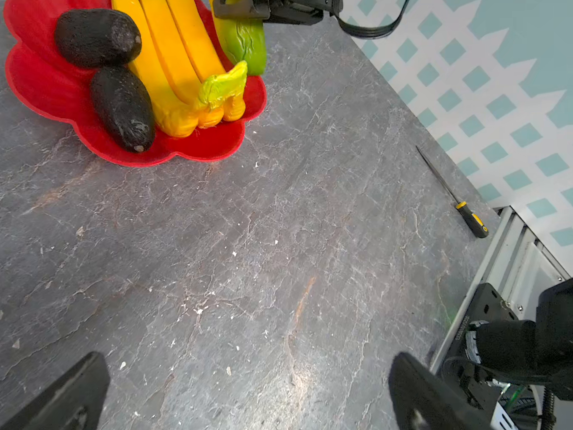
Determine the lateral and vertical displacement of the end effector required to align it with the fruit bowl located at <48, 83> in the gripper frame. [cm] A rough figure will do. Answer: Left by 18 cm, up by 7 cm
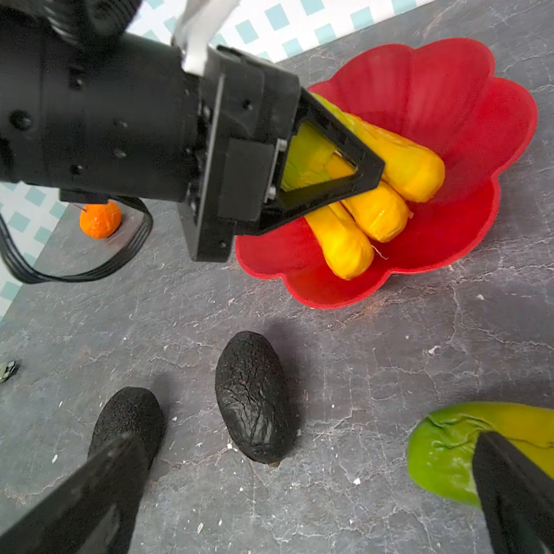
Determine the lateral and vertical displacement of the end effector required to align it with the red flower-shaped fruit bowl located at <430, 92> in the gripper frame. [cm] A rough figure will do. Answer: Right by 11 cm, up by 7 cm
